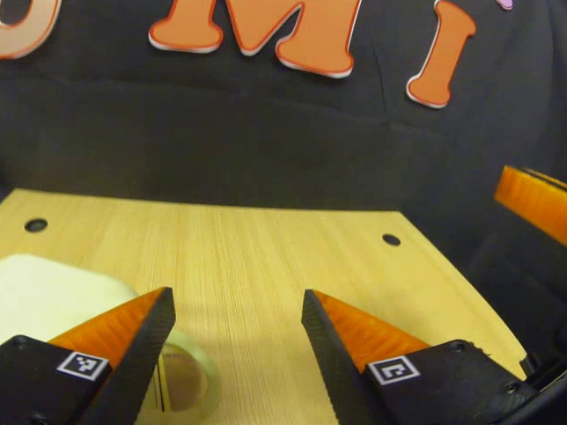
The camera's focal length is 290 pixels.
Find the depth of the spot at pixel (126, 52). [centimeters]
~33.4 cm.
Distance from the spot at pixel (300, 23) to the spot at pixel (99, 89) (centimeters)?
~37.1 cm.
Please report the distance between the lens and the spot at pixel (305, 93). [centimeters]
~46.4 cm.
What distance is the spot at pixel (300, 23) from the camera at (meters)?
~0.361 m.
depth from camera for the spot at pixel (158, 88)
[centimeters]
~39.5 cm.
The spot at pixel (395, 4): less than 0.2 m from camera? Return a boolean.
False
